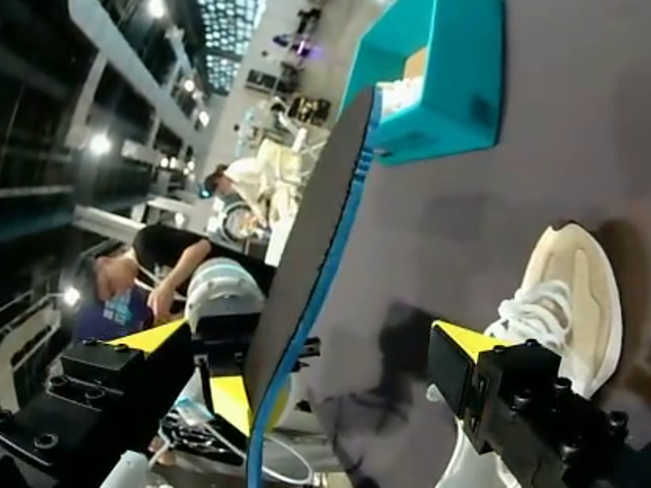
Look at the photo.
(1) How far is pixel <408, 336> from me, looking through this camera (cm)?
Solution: 52.4 centimeters
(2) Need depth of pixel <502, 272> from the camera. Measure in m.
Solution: 0.367 meters
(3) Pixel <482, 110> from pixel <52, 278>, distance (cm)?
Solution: 787.5 centimeters
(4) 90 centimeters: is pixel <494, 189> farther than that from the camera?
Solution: no
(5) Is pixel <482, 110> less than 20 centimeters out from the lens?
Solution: no
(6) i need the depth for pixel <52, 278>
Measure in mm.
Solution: 5308 millimeters
